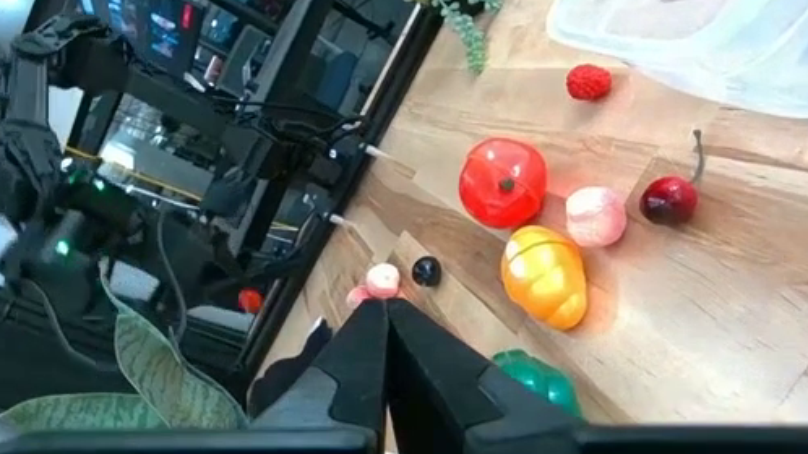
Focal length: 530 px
[INFO] the red toy vegetable at pixel (503, 171) breadth (cm): 5.5
[INFO] the red toy vegetable at pixel (503, 171) camera distance (cm): 34.1
[INFO] distance from the dark cherry at pixel (429, 266) to the red toy vegetable at pixel (503, 171) (cm): 11.7
